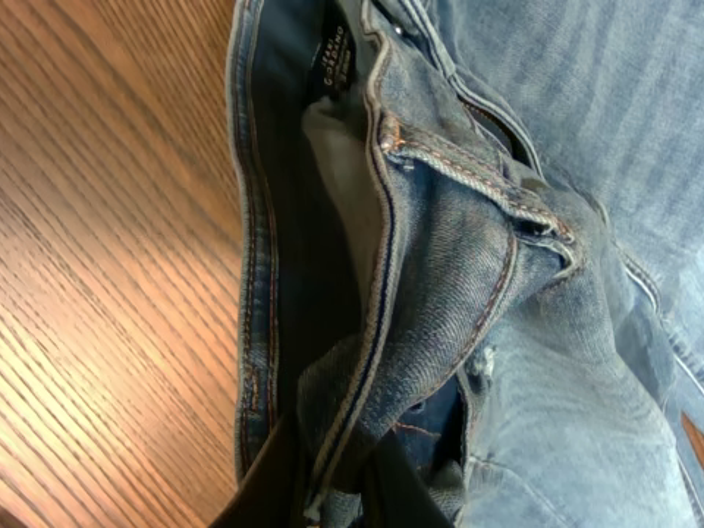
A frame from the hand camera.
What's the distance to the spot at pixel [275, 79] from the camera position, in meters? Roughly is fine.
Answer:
0.21 metres
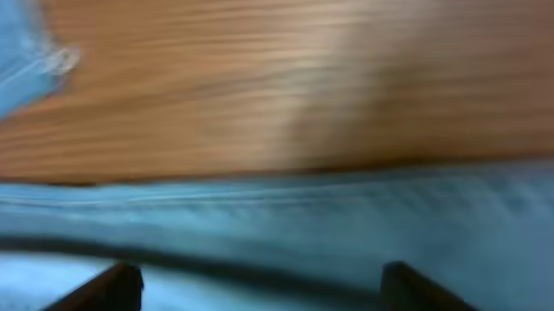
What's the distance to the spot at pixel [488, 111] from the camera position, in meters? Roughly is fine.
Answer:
0.16 metres
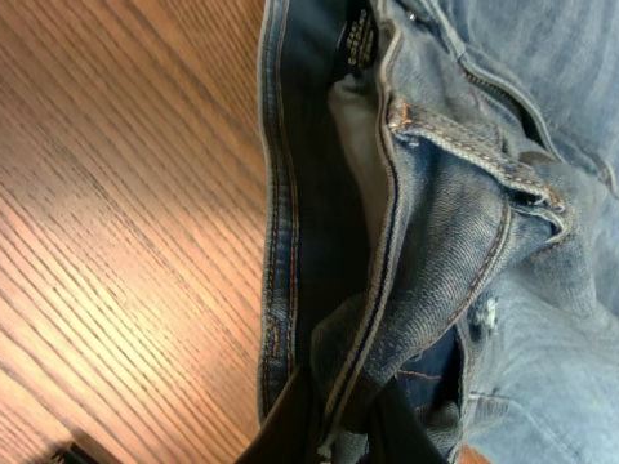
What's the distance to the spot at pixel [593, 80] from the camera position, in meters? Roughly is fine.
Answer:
0.24 metres
